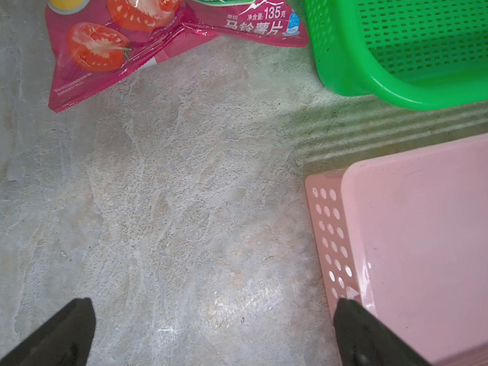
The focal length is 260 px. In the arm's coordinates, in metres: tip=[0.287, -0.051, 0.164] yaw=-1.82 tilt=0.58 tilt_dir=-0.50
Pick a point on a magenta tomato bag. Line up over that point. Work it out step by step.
Magenta tomato bag: at (150, 7)
Going straight down, the gripper lands at: (190, 231)
Offset right in the picture ~ -0.031 m
Offset up in the picture ~ 0.149 m
Picture right, in the arm's axes = (cos(yaw), sin(yaw)) = (cos(-1.82), sin(-1.82)) = (-0.247, -0.969)
Picture up, in the arm's axes = (-sin(yaw), cos(yaw)) = (0.969, -0.247)
Move = offset right * picture right + offset up * picture up = -0.031 * (-0.247, -0.969) + 0.149 * (0.969, -0.247) = (0.152, -0.007) m
Goal = tip + move = (0.287, -0.051) + (0.152, -0.007) = (0.439, -0.058) m
Distance to move = sqrt(0.152**2 + (-0.007)**2) = 0.152 m
Lined up to begin with (within 0.02 m)? 0.152 >= 0.02, so no
